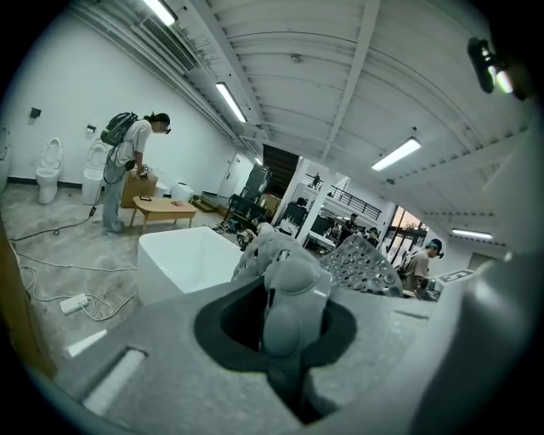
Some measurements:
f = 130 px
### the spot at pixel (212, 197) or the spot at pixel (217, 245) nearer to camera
The spot at pixel (217, 245)

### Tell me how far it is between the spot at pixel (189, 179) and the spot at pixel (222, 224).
~1.91 m

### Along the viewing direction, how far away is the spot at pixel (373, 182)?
~3.01 m

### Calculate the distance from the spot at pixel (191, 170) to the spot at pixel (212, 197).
~1.39 m

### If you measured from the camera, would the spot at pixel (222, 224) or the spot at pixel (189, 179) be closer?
The spot at pixel (222, 224)

